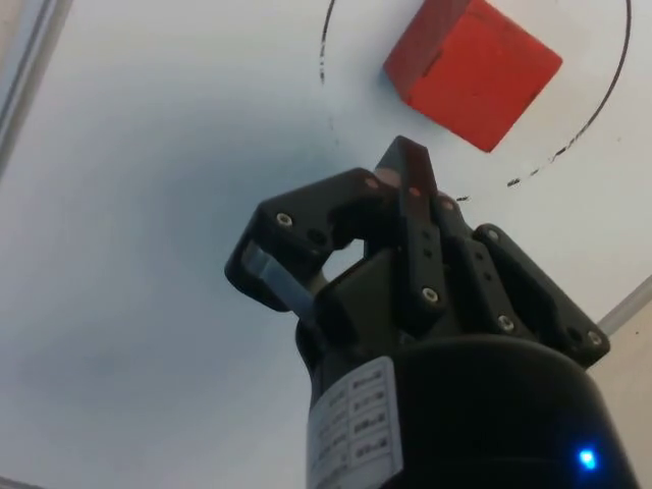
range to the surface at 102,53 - 28.9 centimeters
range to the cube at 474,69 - 25.9 centimeters
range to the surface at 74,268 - 35.8 centimeters
